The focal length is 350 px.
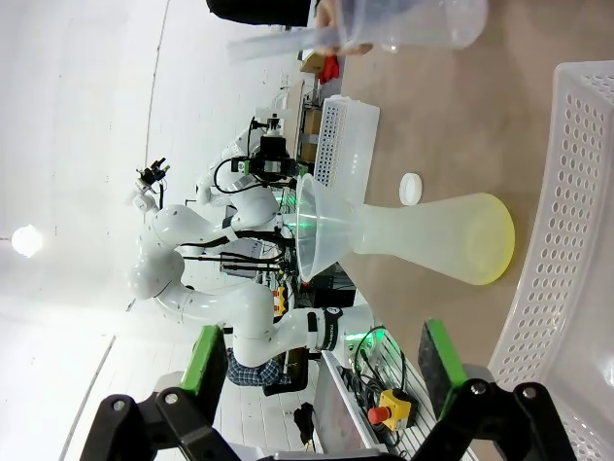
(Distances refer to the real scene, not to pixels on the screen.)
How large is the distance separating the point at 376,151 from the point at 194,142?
4.122m

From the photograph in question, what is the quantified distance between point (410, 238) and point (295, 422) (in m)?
2.868

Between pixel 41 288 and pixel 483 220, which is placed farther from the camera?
pixel 41 288

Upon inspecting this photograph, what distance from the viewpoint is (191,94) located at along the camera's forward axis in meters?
4.175

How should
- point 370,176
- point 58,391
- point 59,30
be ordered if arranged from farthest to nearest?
point 59,30
point 58,391
point 370,176

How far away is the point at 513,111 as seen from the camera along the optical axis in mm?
331

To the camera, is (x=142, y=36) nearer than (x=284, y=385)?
No

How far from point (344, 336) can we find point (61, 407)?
115.30 inches

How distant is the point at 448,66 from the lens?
0.454 metres

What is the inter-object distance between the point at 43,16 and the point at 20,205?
2.784 metres

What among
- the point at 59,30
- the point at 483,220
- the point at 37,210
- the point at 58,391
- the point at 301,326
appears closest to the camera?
the point at 483,220

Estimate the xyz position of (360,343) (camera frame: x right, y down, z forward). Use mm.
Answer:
(149, 312, 925)

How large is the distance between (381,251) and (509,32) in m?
0.308

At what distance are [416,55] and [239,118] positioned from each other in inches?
164.81

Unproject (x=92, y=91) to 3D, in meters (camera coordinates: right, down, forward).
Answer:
(-2.862, -1.856, 3.815)

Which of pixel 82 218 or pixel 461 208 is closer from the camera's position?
pixel 461 208

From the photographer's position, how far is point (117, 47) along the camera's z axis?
3721mm

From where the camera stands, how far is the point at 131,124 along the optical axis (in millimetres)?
4082

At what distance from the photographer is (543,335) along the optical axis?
24.5 centimetres

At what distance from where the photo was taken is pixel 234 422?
2.719m

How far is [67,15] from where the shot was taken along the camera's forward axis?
3359 millimetres

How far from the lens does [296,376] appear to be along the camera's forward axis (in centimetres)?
258.7

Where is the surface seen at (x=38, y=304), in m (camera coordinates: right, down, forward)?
(-3.514, 0.957, 3.550)
